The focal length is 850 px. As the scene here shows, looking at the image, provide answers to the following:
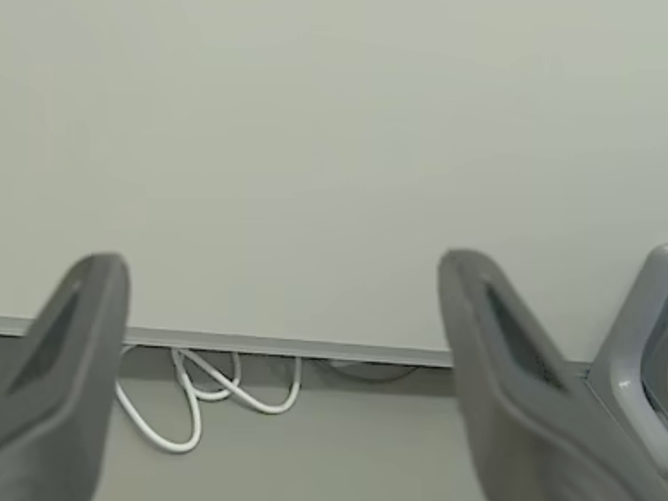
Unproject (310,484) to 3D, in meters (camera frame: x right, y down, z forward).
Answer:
(-0.021, 0.218, 0.793)

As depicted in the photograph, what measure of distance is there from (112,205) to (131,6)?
17.6 cm

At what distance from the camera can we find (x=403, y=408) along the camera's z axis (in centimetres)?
91.6

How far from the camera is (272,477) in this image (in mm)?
789

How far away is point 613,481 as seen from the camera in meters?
0.067

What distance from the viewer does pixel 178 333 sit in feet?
2.641

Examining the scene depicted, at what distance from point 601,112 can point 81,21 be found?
0.456m

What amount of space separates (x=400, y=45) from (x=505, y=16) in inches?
3.56

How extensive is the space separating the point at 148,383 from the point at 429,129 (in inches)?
14.77

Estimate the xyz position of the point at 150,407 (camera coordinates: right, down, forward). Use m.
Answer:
(-0.178, 0.152, 0.821)

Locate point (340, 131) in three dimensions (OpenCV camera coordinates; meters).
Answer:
(0.006, -0.103, 0.717)

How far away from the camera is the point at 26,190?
69.2cm

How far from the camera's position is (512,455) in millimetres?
73

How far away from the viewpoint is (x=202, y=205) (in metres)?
0.732

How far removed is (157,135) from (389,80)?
19.9 cm

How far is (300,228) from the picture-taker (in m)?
0.764

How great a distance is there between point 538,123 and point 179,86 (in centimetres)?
31.8

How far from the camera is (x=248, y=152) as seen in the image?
71.2 centimetres
